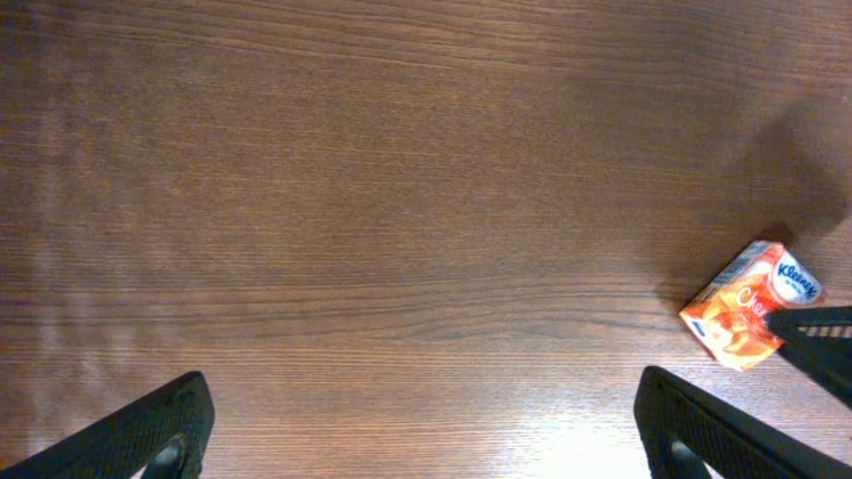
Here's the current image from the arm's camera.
The left/right gap between the gripper fingers and the orange packet at x=764, y=284 measures 9 inches right.
The approach depth from the fingertips to the orange packet at x=764, y=284 is about 6 inches.
